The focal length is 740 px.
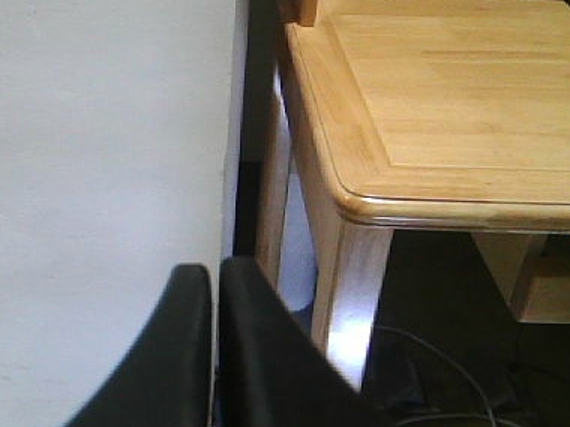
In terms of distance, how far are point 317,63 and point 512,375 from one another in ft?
2.51

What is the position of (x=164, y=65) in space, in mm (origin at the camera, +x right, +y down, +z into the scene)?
(-122, -150, 738)

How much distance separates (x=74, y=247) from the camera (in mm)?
871

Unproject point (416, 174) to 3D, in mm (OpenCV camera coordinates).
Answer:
(87, -26, 506)

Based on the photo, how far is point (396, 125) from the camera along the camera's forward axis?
0.55 metres

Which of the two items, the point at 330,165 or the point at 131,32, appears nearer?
the point at 330,165

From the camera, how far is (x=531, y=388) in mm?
1245

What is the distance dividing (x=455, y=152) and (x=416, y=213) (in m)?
0.07

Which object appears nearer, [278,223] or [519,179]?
[519,179]

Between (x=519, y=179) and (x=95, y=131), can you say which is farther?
(x=95, y=131)

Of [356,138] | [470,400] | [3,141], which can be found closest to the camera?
[356,138]

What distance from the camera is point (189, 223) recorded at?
0.75 meters

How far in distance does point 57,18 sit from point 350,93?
295 mm

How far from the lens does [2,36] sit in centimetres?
69.9

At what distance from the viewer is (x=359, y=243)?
506 millimetres

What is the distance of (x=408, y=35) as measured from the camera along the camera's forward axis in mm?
672

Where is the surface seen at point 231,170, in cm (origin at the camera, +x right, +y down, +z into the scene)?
(-6.0, -4.9, 84.6)

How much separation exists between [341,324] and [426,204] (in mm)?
137

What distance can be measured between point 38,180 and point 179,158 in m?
0.16

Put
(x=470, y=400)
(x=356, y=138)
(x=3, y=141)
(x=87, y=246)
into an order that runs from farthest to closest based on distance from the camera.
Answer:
(x=470, y=400) → (x=87, y=246) → (x=3, y=141) → (x=356, y=138)

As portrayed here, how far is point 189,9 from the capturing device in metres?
0.71

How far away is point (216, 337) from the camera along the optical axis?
0.343 feet

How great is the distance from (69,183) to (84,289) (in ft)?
0.39
